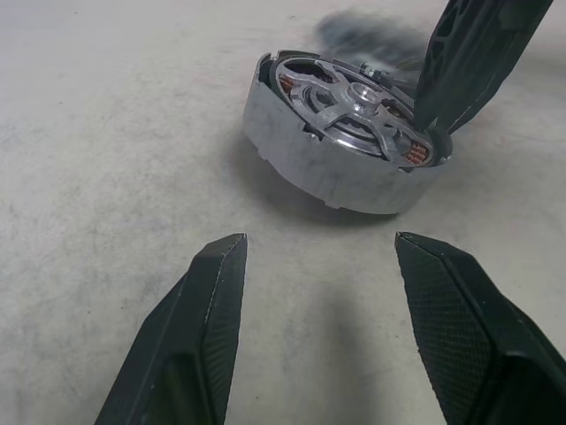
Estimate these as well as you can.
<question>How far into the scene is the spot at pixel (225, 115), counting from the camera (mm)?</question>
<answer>around 184 mm</answer>
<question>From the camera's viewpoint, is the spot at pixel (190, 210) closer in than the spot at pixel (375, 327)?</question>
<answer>no</answer>
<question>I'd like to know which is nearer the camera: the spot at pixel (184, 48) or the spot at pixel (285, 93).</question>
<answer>the spot at pixel (285, 93)</answer>
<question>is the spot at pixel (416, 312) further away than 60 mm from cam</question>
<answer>yes</answer>
